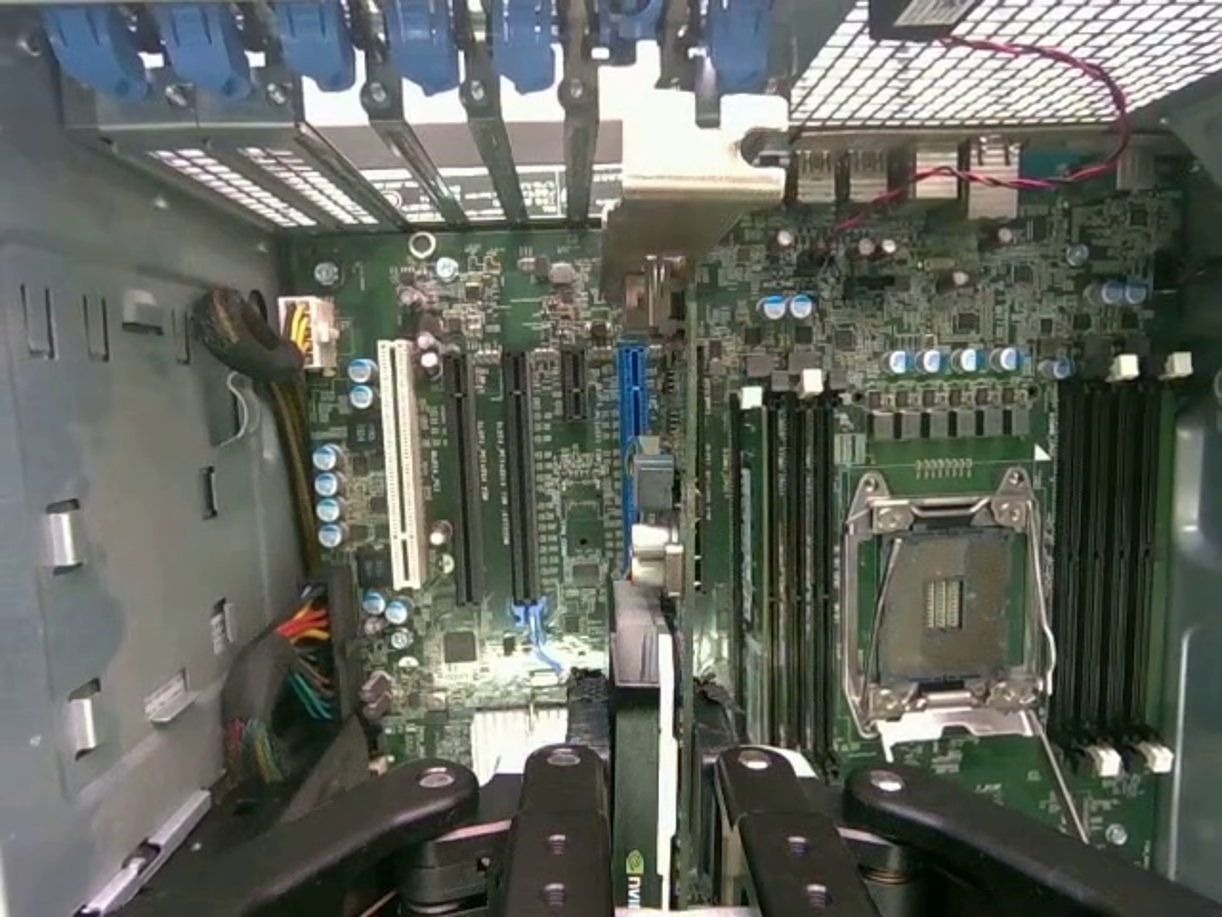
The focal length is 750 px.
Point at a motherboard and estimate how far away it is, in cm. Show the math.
Pixel: (909, 405)
Edges: (356, 572), (1167, 522)
Size in pixels = sqrt((1167 - 356)^2 + (572 - 522)^2) = 813 px
Real size ≈ 30.6 cm
Distance = focal length * real size / size in pixels = 750 * 30.6 / 813 = 28.2 cm
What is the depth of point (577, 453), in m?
0.272
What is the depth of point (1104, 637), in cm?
28.7
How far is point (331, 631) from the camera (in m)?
0.250
